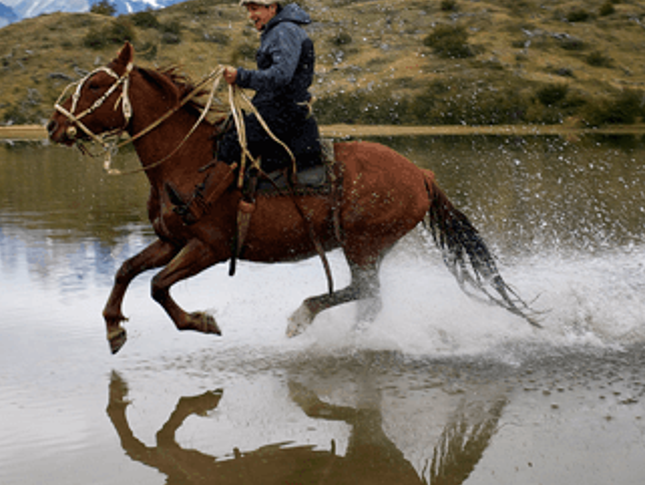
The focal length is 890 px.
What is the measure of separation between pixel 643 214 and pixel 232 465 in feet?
37.4

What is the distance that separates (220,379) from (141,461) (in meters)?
1.47

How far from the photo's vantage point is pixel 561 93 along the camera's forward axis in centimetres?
4803

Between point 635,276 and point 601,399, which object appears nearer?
point 601,399

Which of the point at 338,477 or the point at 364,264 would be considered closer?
the point at 338,477

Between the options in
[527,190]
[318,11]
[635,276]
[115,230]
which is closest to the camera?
[635,276]

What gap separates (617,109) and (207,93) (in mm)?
41973

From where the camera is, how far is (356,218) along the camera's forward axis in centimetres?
701

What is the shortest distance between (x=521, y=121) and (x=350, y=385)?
4194cm

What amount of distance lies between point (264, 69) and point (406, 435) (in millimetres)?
2850

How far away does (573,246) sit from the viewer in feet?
38.3

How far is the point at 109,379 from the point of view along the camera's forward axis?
618 cm

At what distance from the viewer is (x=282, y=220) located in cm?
683

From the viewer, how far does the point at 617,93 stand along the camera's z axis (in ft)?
164

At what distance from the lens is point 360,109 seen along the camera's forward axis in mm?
46838

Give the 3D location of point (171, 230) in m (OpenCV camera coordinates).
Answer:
(-1.14, -0.09, 6.63)

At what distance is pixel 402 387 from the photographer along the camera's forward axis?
6.13 metres

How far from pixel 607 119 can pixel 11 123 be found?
3238 centimetres

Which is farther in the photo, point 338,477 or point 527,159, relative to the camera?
point 527,159

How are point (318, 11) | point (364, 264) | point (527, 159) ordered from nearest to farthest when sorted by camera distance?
point (364, 264) → point (527, 159) → point (318, 11)

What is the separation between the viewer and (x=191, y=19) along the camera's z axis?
69.8 m

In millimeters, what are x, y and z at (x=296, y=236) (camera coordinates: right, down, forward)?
(-207, -48, 6937)

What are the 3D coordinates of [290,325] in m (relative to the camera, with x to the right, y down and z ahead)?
(-0.26, 0.66, 7.14)
